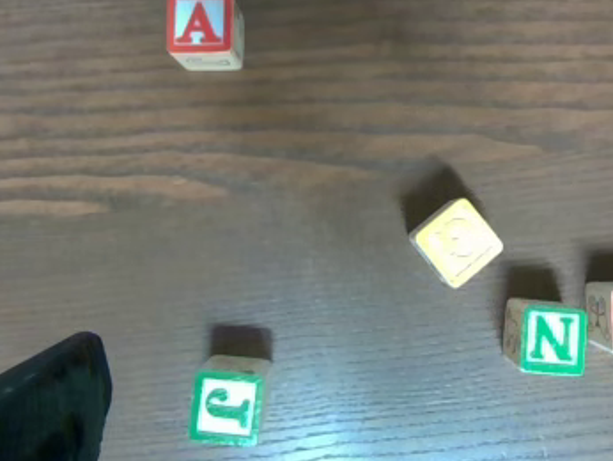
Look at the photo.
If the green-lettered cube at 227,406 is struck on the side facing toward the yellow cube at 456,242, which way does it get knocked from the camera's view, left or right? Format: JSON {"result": "left"}
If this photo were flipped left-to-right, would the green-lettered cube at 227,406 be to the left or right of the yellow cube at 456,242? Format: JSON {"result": "right"}
